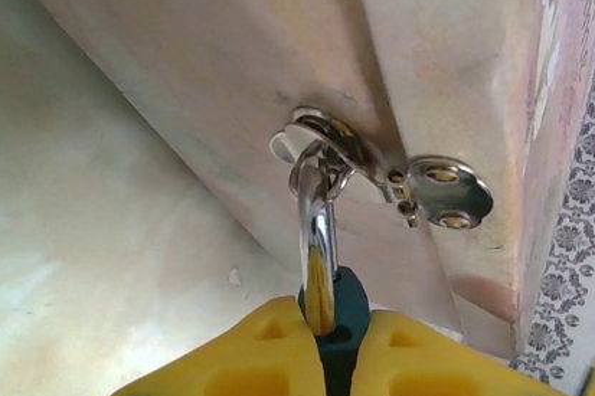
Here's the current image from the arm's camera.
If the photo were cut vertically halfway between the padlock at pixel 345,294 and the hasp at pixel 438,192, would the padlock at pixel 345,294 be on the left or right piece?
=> left
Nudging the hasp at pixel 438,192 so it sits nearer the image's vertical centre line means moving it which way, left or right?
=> left
